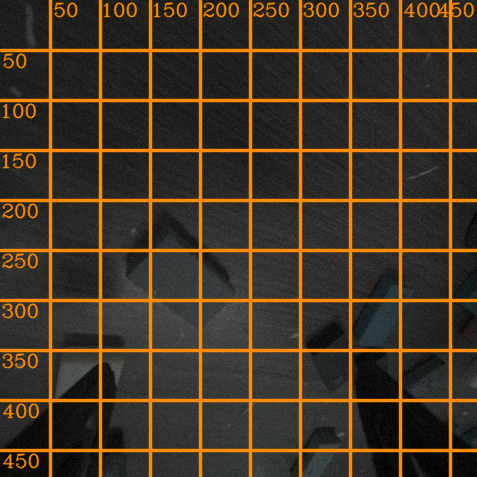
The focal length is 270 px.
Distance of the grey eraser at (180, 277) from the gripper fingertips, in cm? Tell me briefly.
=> About 4.2 centimeters straight-line.
